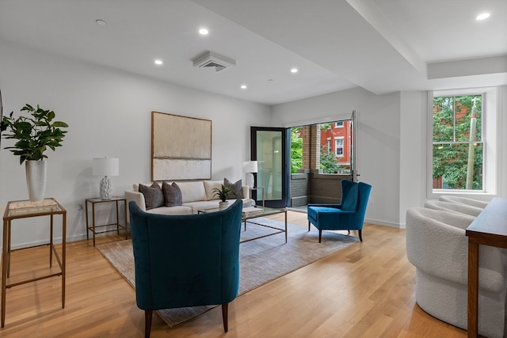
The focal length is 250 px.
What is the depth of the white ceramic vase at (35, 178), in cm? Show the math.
Opposite edges: (34, 160), (34, 201)
Real size: about 35.0 cm
Apparent size = 201 - 160 = 41 px
Depth = focal length * real size / apparent size = 250 * 35.0 / 41 = 213.4 cm
